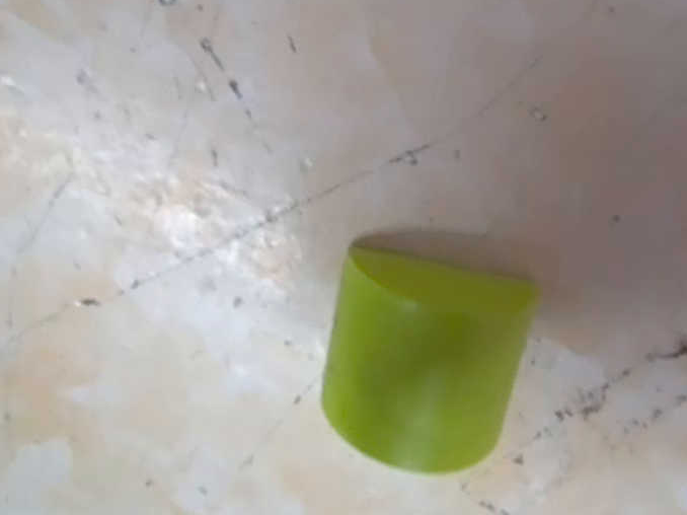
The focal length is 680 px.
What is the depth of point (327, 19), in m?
0.113
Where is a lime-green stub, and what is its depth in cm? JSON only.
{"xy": [428, 336], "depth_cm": 11.2}
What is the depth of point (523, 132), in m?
0.118
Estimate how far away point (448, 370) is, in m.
0.114
